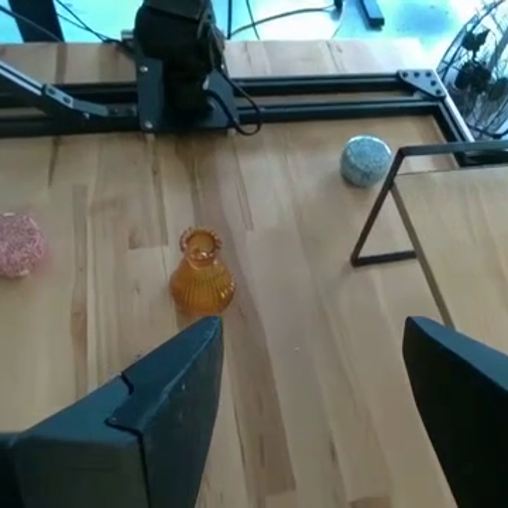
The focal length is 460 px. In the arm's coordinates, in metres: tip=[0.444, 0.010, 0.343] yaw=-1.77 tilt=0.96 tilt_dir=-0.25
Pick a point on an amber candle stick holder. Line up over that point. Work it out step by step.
Amber candle stick holder: pixel (199, 271)
Going straight down, the gripper lands at: (260, 499)
Offset right in the picture ≈ -0.067 m
Offset up in the picture ≈ 0.191 m
Picture right, in the arm's axes = (cos(yaw), sin(yaw)) = (cos(-1.77), sin(-1.77)) = (-0.198, -0.980)
Picture up, in the arm's axes = (-sin(yaw), cos(yaw)) = (0.980, -0.198)
Move = offset right × picture right + offset up × picture up = -0.067 × (-0.198, -0.980) + 0.191 × (0.980, -0.198) = (0.200, 0.028) m
New position = tip + move = (0.444, 0.010) + (0.200, 0.028) = (0.644, 0.038) m
Length of the move = √(0.200² + 0.028²) = 0.202 m
Lined up already (within 0.02 m)? 0.202 ≥ 0.02, so no
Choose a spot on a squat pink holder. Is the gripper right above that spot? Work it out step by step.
Squat pink holder: pixel (9, 243)
Going straight down, the gripper lands at: (260, 499)
Offset right in the picture ≈ -0.256 m
Offset up in the picture ≈ 0.213 m
Picture right, in the arm's axes = (cos(yaw), sin(yaw)) = (cos(-1.77), sin(-1.77)) = (-0.198, -0.980)
Picture up, in the arm's axes = (-sin(yaw), cos(yaw)) = (0.980, -0.198)
Move = offset right × picture right + offset up × picture up = -0.256 × (-0.198, -0.980) + 0.213 × (0.980, -0.198) = (0.259, 0.209) m
New position = tip + move = (0.444, 0.010) + (0.259, 0.209) = (0.703, 0.219) m
Length of the move = √(0.259² + 0.209²) = 0.333 m
Lined up (within 0.02 m)? 0.333 ≥ 0.02, so no
